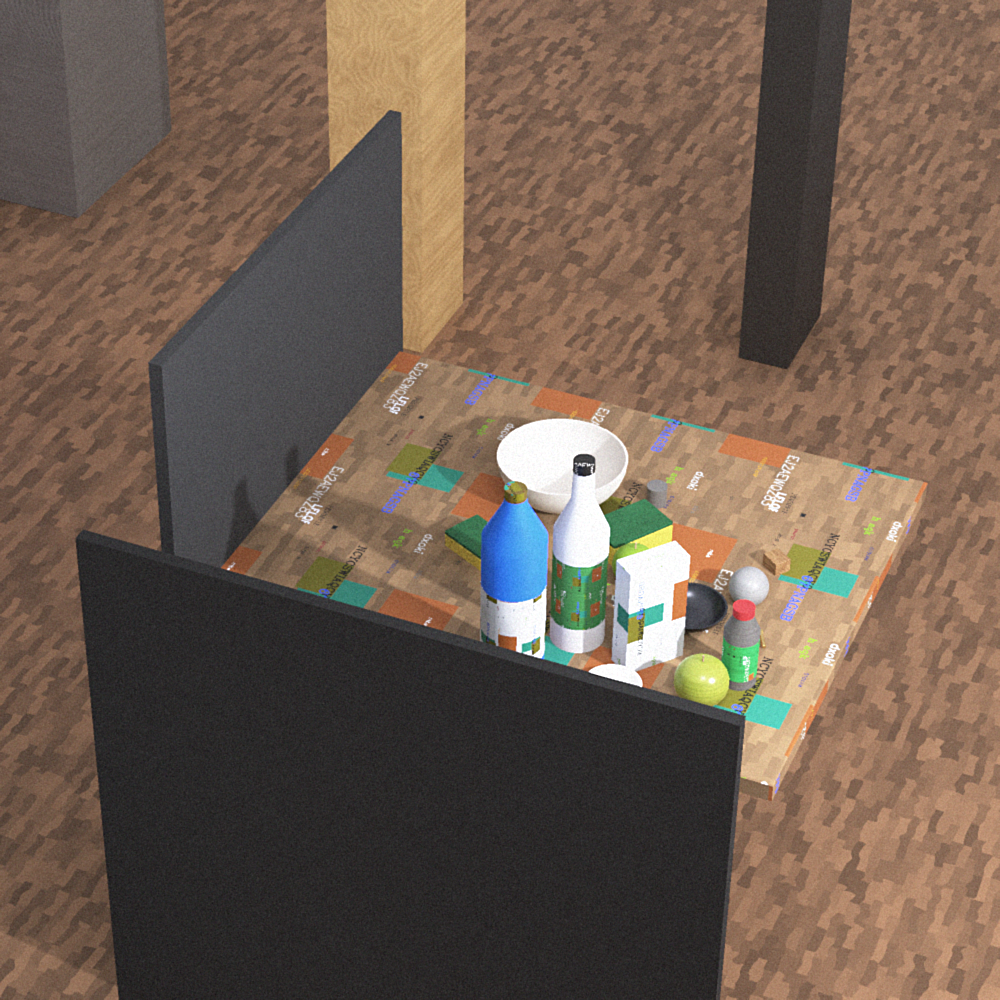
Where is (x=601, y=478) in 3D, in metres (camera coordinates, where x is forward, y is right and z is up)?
(4.139, 0.151, 0.032)

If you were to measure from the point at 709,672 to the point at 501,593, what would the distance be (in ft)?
0.983

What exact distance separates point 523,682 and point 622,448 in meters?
0.797

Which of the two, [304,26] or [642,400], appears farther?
[304,26]

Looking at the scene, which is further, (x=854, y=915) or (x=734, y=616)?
(x=854, y=915)

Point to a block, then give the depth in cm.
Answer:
(776, 562), 397.1 cm

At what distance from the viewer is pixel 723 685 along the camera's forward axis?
12.182ft

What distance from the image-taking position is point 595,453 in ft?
13.649

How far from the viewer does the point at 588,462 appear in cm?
368.1

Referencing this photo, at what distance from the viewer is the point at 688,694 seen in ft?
12.171

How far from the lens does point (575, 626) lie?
380.7 centimetres

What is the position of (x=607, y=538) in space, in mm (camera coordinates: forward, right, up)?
(3745, 145, -52)

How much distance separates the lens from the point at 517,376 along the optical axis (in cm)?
586.2

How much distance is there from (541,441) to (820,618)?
53.5cm

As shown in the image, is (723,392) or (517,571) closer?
(517,571)

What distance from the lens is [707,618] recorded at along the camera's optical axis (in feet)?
12.774

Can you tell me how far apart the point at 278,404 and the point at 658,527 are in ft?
1.897

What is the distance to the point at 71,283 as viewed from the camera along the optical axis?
6129mm
